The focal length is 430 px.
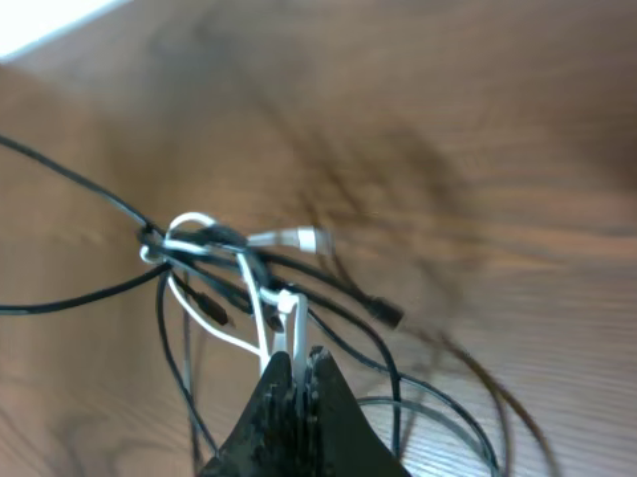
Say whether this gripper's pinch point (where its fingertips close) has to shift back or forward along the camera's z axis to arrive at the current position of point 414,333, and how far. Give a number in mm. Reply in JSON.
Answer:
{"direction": "forward", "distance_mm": 194}

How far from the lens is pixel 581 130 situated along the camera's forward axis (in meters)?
0.264

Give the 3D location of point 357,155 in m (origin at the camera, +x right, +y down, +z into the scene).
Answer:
(0.030, -0.065, 0.338)

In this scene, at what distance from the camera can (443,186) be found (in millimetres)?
299

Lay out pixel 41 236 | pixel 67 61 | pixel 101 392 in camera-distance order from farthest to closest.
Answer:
pixel 67 61, pixel 41 236, pixel 101 392

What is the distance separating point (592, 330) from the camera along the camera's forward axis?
0.241 meters

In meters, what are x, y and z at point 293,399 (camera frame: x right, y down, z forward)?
(-0.004, 0.026, 0.070)

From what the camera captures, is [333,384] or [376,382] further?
[376,382]

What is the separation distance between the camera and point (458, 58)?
0.312 metres

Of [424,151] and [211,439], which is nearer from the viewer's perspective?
[424,151]

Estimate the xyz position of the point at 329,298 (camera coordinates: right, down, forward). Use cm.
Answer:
(0.8, 4.5, 32.5)

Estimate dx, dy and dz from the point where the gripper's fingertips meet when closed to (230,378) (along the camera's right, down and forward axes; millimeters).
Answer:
(-68, 83, 263)

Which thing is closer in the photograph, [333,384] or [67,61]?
[333,384]

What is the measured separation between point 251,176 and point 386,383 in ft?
0.695

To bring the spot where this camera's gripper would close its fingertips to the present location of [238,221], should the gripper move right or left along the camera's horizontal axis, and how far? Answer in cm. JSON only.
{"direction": "left", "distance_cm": 6.6}

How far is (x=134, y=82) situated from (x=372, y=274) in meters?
0.410

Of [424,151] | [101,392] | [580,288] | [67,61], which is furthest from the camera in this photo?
[67,61]

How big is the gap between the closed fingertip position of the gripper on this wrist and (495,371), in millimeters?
204

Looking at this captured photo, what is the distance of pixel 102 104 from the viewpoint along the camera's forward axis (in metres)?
0.557

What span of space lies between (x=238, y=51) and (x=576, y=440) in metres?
0.422

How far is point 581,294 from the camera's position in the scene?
247 mm

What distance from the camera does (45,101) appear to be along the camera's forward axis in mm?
654

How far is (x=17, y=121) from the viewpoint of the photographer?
69.6 cm

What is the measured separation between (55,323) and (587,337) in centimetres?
54.5

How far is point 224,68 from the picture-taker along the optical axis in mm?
441

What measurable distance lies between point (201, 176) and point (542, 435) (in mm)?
347

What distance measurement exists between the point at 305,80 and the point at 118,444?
393mm
